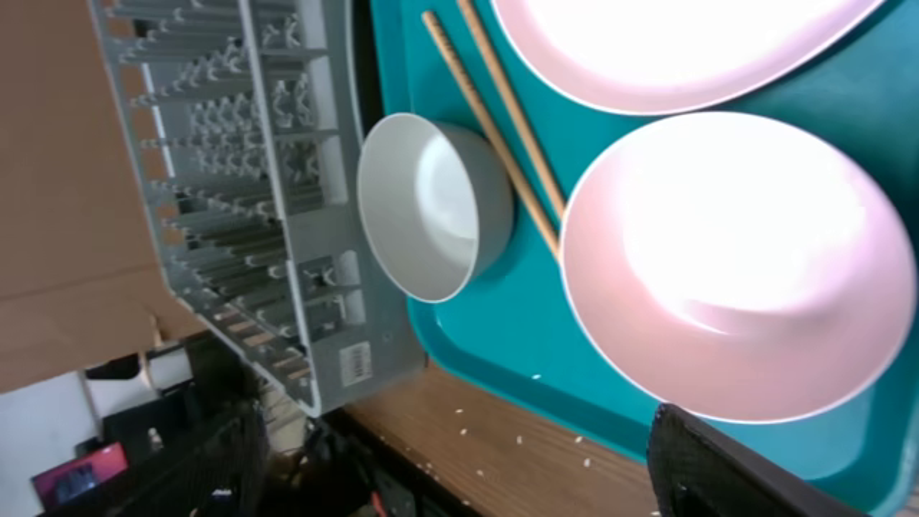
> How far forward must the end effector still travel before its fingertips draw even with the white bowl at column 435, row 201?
0.256 m
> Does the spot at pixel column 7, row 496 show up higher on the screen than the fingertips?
no
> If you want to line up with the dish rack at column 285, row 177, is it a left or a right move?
left
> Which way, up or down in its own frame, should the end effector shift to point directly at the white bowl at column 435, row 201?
down
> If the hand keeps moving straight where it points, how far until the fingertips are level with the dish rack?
0.233 m
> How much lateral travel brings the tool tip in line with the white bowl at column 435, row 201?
left by 0.016 m
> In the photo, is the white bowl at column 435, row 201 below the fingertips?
no
